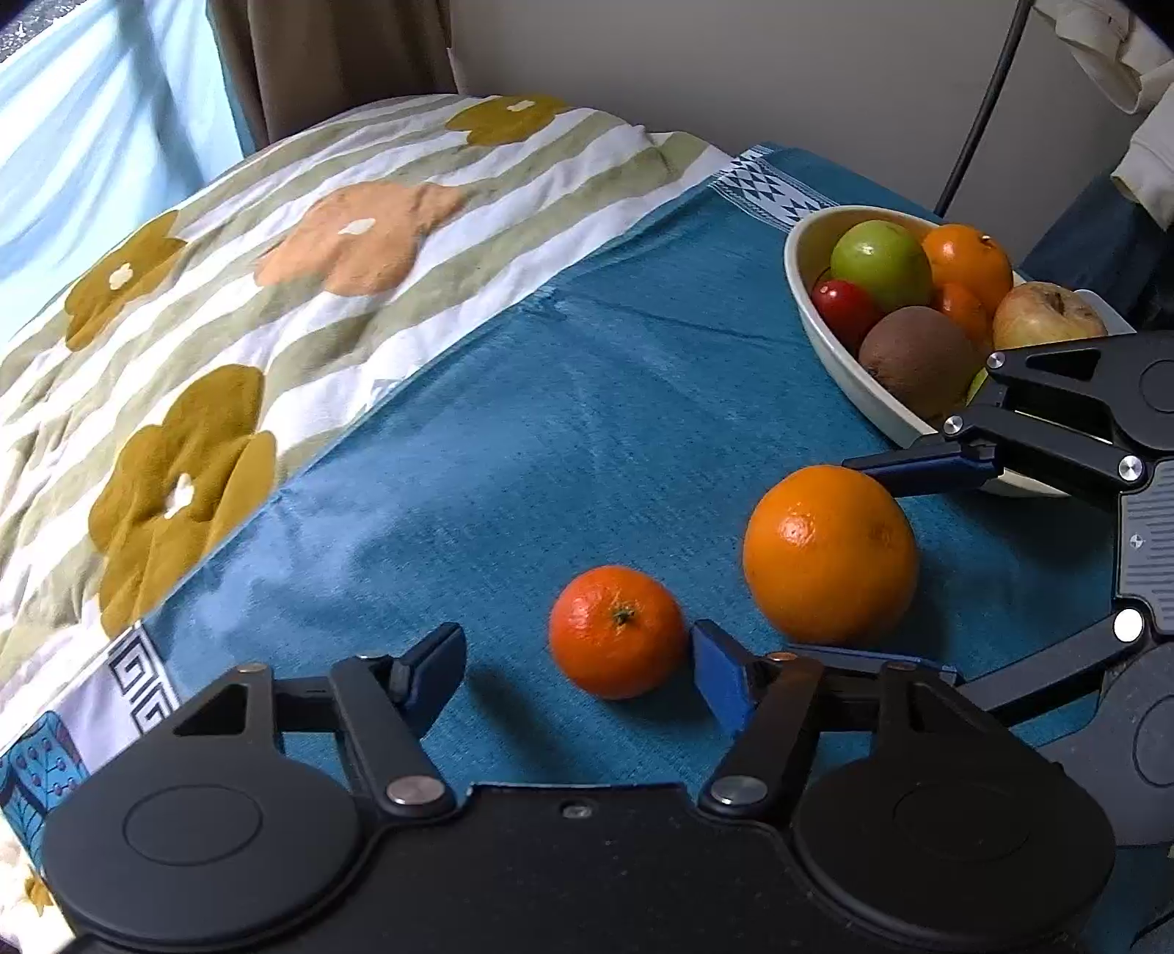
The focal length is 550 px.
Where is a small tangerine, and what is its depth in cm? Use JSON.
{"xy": [618, 632], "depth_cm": 14.3}
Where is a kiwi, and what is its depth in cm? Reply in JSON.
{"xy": [918, 360], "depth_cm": 18.4}
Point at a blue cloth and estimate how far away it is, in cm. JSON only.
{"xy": [514, 441], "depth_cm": 20.6}
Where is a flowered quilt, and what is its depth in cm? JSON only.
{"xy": [243, 279], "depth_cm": 56.5}
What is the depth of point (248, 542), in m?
0.187
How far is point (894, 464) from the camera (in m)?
0.151
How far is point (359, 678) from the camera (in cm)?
9.5
